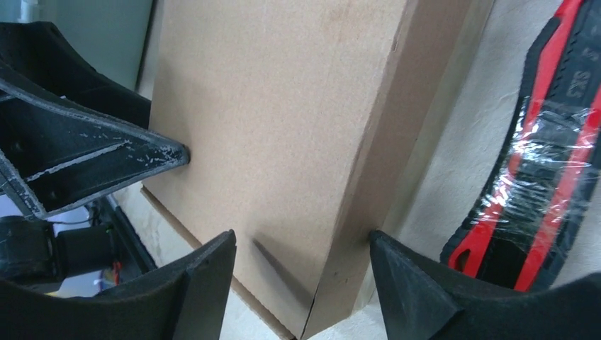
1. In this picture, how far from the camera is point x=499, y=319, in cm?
5.1 cm
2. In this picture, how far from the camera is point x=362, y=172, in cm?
11.9 cm
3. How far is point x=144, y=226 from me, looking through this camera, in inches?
15.5 in
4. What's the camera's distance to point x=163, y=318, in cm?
7.2 cm
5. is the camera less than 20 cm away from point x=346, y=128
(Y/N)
Y
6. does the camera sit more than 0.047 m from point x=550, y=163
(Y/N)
Y
